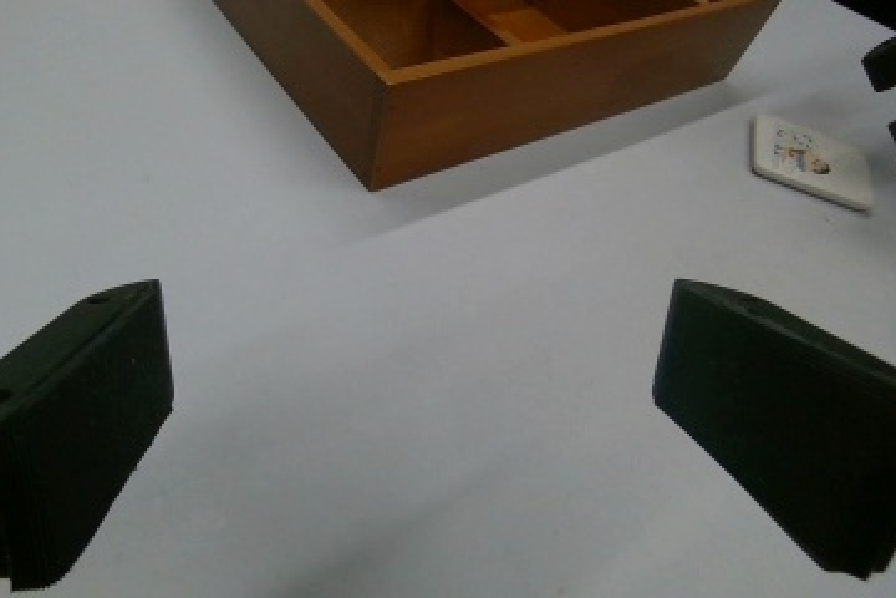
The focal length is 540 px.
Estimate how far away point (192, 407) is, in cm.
15.9
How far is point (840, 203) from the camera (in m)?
0.266
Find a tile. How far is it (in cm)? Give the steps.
Location: (810, 158)
Edge pixels: (750, 139), (872, 183)
Size in the image = sqrt((872 - 750)**2 + (183 - 139)**2) = 130 px
Actual size ~ 6.3 cm
Distance from the camera = focal length * actual size / size in the image = 540 * 6.3 / 130 = 26.2 cm
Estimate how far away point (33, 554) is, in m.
0.062
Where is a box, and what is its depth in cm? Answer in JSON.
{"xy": [546, 100], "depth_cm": 24.2}
